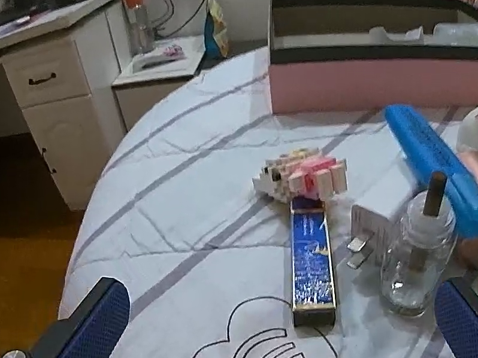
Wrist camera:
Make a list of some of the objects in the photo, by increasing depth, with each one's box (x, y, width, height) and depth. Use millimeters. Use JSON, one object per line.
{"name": "clear glass bottle", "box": [381, 172, 75, 144], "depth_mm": 148}
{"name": "white power adapter", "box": [346, 162, 73, 107], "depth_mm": 164}
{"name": "pink block toy", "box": [253, 148, 94, 55], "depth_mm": 201}

